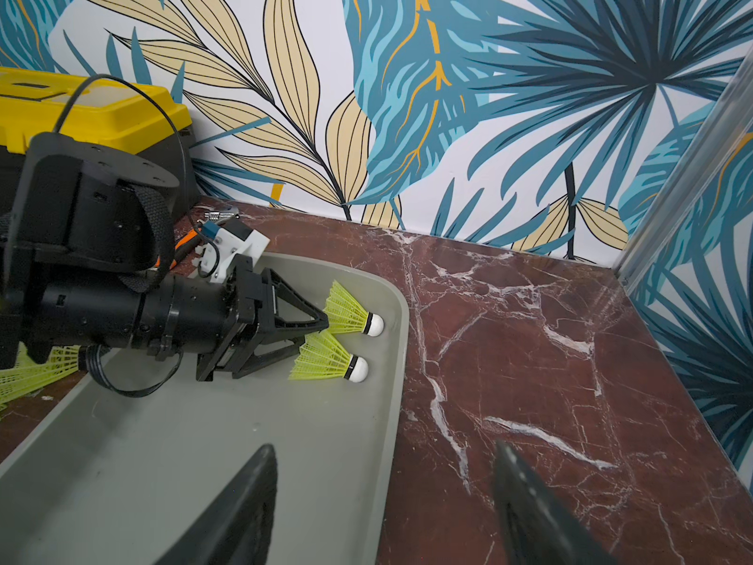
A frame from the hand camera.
* **side shift to align with the neon yellow-green shuttlecock at [16, 381]:** left 341 mm
* **the neon yellow-green shuttlecock at [16, 381] forward distance from tips along the tool axis:** 157 mm
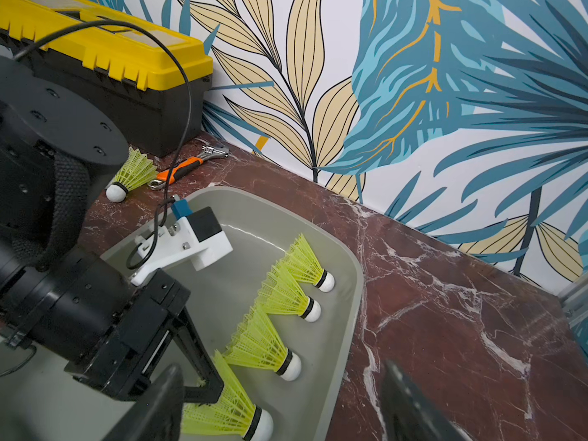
* **side shift to align with the neon yellow-green shuttlecock at [255, 349]:** left 28 mm
* **the neon yellow-green shuttlecock at [255, 349] forward distance from tips along the tool axis:** 138 mm
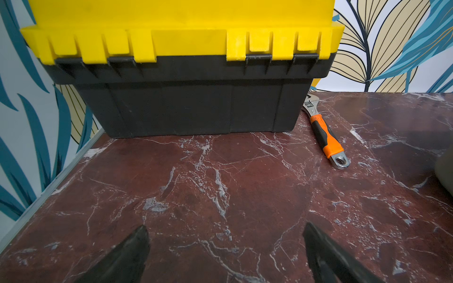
* **side shift to align with the orange-handled wrench at [331, 146]:** right 165 mm
* **the orange-handled wrench at [331, 146] forward distance from tips along the tool axis:** 156 mm
